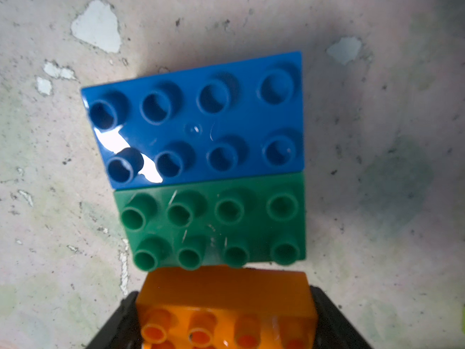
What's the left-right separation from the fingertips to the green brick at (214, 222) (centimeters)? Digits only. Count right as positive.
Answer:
-0.2
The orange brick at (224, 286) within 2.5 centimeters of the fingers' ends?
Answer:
Yes
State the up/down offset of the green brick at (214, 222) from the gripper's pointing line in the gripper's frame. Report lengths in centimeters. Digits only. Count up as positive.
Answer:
3.5
